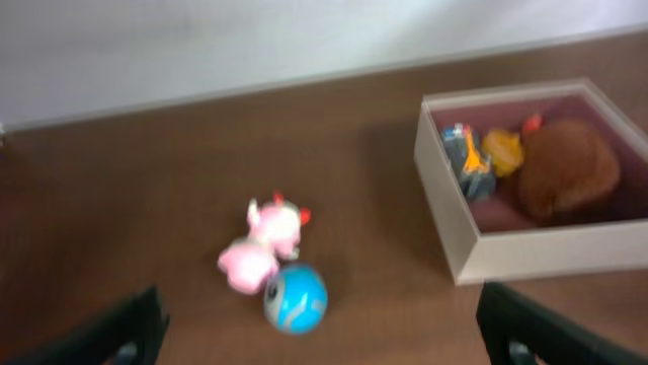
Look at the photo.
1. Would the brown plush be on the left or right hand side of a person looking over the camera's shoulder?
right
2. With only leftward moves allowed in the camera's view, which of the brown plush or the pink toy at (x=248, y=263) should be moved to close the gap between them?
the brown plush
3. From the camera's view, if a tape measure were pulled out from the pink toy to reach the gripper, which way would it extend, right or left?
right
4. With y growing downward, would a filter keeping objects whose y is smaller than the y of the pink toy keep the brown plush?
yes
